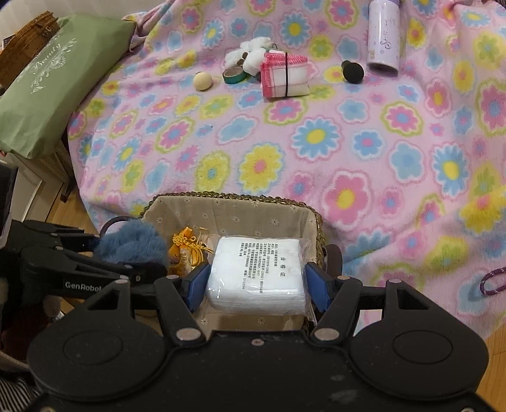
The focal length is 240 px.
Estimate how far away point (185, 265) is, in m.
0.263
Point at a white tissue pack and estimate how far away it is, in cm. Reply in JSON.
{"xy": [255, 276], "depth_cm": 12.3}
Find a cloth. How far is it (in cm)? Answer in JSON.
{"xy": [280, 67], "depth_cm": 31.8}
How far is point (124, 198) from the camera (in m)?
0.344
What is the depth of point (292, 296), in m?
0.114
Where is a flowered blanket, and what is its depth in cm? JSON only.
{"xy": [399, 162], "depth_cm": 24.5}
